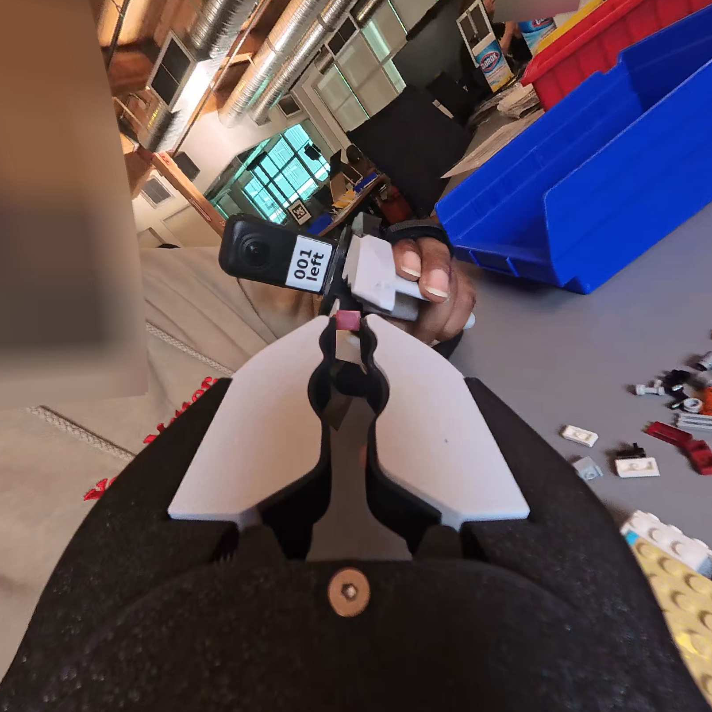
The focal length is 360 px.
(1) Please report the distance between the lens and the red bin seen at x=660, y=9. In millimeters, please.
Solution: Approximately 483 millimeters.
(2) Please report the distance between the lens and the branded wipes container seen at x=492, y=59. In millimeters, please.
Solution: Approximately 1326 millimeters.
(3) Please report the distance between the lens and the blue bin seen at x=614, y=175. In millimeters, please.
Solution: Approximately 257 millimeters.
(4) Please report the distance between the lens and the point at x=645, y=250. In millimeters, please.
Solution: Approximately 295 millimeters.
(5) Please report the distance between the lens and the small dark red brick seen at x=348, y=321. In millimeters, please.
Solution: Approximately 140 millimeters.
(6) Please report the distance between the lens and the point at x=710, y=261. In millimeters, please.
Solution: Approximately 250 millimeters.
